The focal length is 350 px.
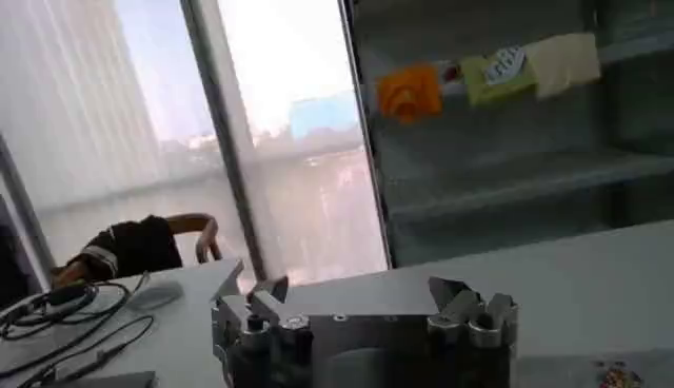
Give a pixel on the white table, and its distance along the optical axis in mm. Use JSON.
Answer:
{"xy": [590, 274], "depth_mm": 463}

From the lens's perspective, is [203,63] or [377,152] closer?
[377,152]

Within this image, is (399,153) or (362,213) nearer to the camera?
(399,153)

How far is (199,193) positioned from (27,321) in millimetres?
1222

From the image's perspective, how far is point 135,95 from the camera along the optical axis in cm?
174.3

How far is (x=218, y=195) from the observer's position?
72.19 inches

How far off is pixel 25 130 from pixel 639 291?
2.512m

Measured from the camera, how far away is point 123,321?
2.055 ft

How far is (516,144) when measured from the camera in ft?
4.693

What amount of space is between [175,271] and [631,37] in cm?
160.9

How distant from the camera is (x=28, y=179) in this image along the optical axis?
6.215ft

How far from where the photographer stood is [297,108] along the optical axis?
166.5 centimetres

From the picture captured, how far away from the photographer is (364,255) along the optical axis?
1809 millimetres

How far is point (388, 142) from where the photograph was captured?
146.0 centimetres

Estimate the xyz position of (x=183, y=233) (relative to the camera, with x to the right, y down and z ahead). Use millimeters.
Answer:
(-826, 188, 1853)

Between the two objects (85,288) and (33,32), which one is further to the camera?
(33,32)

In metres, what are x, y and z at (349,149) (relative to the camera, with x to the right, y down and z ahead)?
(0.053, -0.237, 1.683)

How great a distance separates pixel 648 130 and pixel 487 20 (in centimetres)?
69.3
